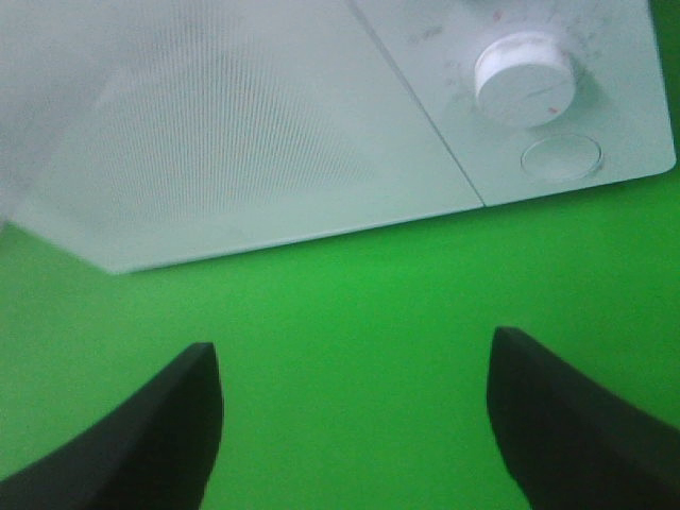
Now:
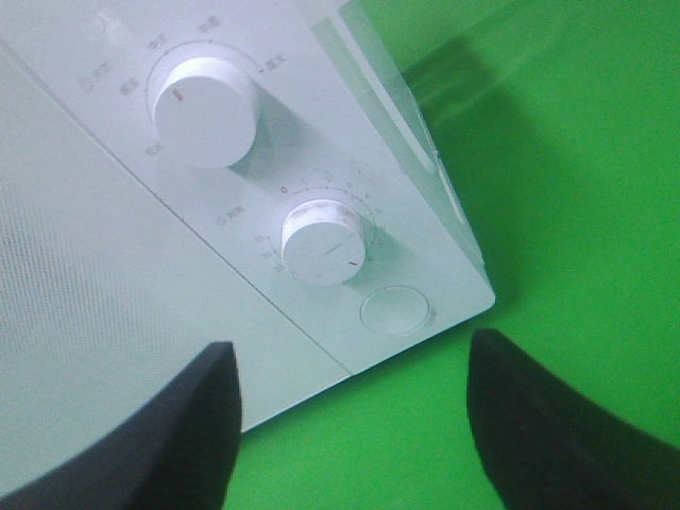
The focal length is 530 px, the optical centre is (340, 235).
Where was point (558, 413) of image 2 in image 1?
on the gripper
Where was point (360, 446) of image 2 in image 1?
[485, 272]
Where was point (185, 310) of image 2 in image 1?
[346, 122]
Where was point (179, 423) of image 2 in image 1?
on the gripper
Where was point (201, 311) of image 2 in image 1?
[361, 126]
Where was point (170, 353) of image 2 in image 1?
[319, 157]
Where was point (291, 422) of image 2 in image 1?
[413, 234]
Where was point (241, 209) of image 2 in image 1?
[442, 29]
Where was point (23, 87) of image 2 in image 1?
out of view
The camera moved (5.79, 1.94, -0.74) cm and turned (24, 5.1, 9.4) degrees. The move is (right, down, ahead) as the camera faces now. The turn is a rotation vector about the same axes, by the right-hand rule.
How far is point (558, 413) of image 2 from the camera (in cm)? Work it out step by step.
Same point in image 1: it moves with the camera, so can't triangulate
Estimated depth ≈ 8.7 cm
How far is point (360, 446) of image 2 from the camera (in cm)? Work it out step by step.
Same point in image 1: (485, 272)
Lens distortion: small
Without the rotation = (485, 272) rotated by (-24, -5.1, -9.4) degrees = (473, 488)
Disparity in x = 473 − 360 = 113 px
Pixels from centre = 473 − 340 = 133 px
Depth = (focal length × move right − pixels from centre × move ahead) ÷ disparity = (530 × 5.79 − 133 × (-0.74)) ÷ 113 = (3068.7 − (-98.42)) ÷ 113 = 3167.12 ÷ 113 = 28.0 cm
